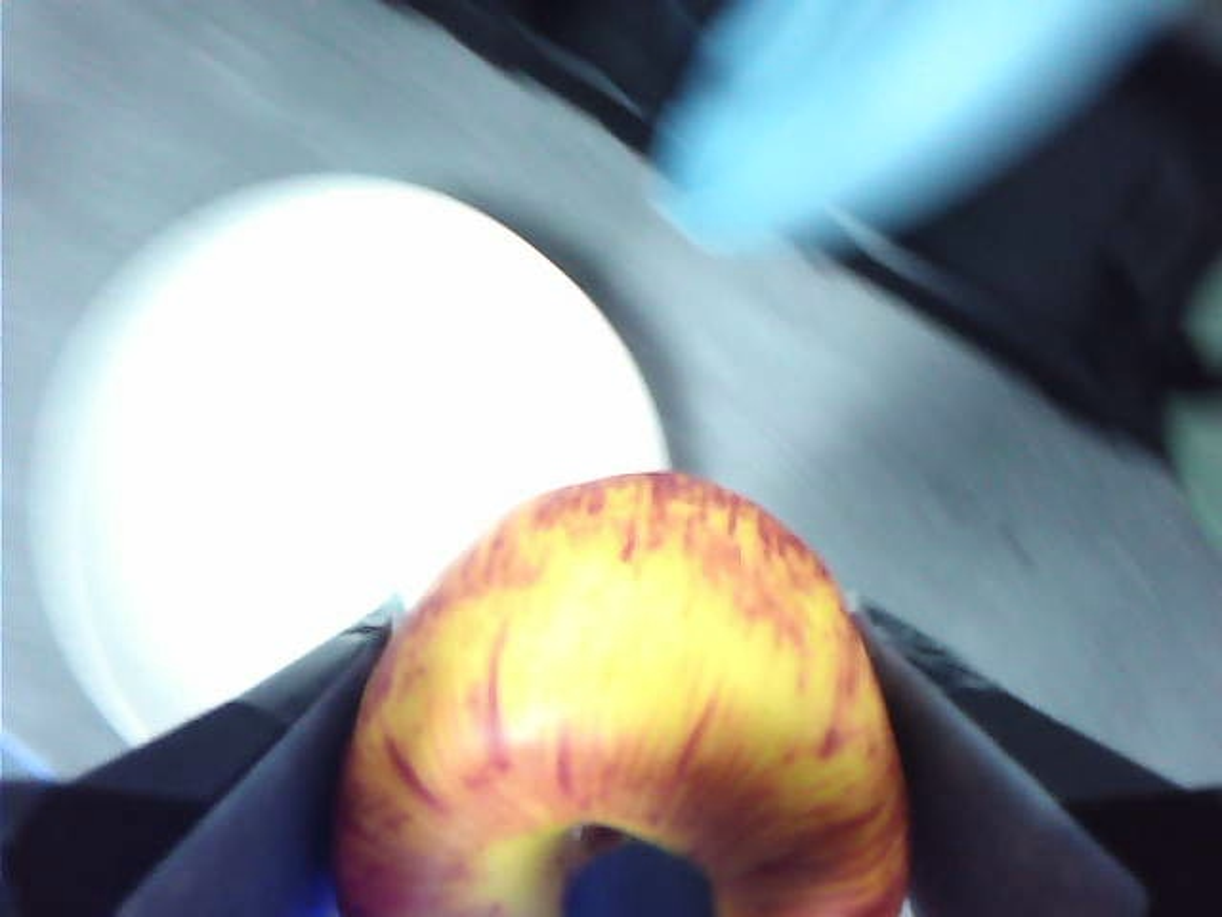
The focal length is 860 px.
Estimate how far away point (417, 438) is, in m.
0.295
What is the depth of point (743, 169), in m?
0.182
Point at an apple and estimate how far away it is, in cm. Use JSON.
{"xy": [638, 663], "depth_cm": 8.1}
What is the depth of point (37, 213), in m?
0.325
